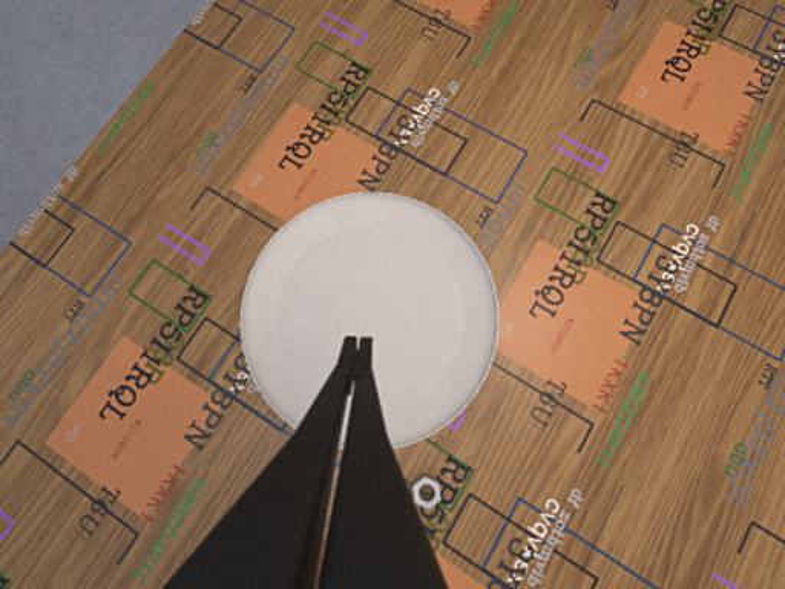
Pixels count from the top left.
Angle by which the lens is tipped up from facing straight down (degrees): 9
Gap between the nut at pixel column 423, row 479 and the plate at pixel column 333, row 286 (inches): 1.1
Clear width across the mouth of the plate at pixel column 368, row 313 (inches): 8.0
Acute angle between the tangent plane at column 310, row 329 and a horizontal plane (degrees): 0
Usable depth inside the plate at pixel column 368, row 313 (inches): 0.5
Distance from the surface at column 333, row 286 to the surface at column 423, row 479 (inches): 6.5
